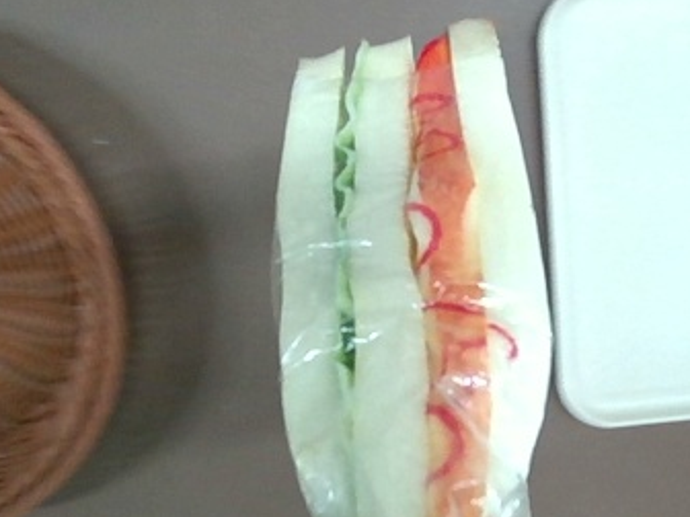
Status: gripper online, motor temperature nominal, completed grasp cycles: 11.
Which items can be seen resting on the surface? A brown woven basket, a wrapped sandwich and a white tray
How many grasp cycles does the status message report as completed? The status message reports 11 completed grasp cycles.
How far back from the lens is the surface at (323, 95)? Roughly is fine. ~172 mm
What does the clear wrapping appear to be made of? Thin transparent plastic
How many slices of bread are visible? Three slices
